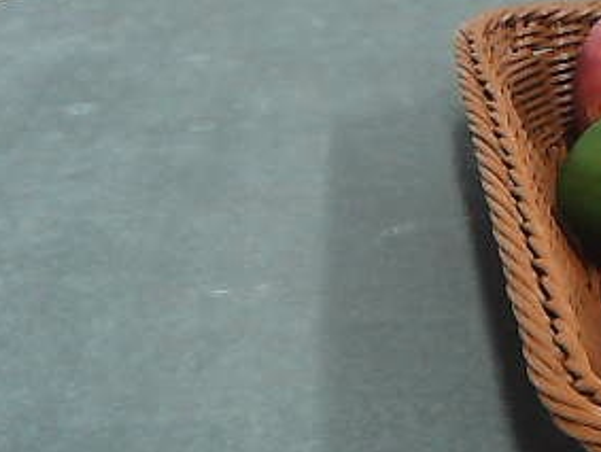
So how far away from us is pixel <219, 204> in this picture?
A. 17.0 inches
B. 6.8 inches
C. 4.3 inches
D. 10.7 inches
A.
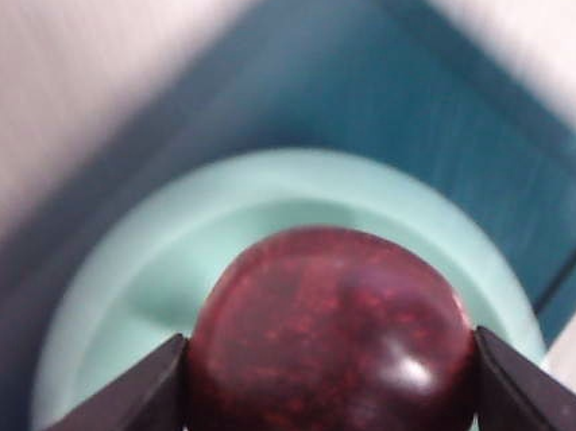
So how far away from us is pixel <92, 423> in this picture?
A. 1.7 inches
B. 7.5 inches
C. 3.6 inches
C.
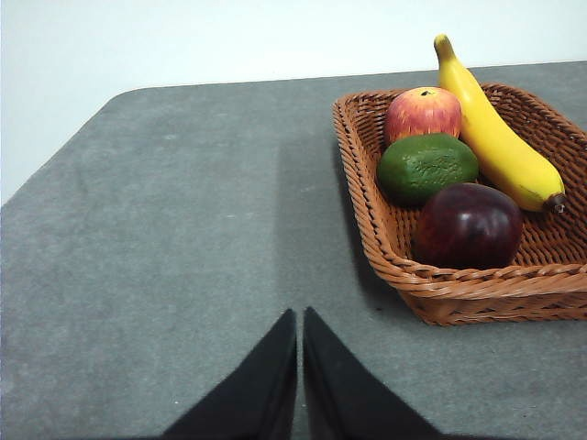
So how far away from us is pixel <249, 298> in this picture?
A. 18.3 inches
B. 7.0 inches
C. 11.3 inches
C.
